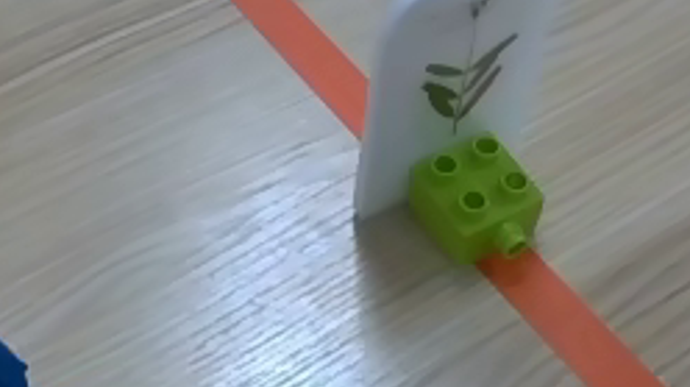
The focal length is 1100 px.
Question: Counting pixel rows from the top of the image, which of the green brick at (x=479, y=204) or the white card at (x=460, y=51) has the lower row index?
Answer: The white card

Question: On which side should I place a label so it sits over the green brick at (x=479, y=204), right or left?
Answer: Right

